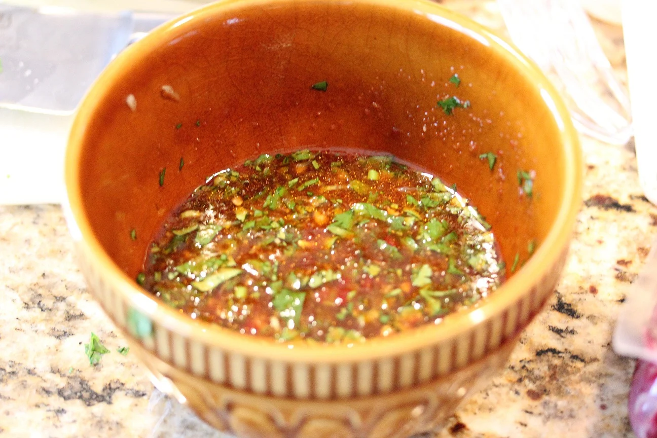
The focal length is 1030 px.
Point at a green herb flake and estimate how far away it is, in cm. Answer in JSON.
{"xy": [216, 279], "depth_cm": 32.9}
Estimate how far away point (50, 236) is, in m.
0.380
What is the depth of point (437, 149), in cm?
36.7
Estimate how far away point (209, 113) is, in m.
0.358
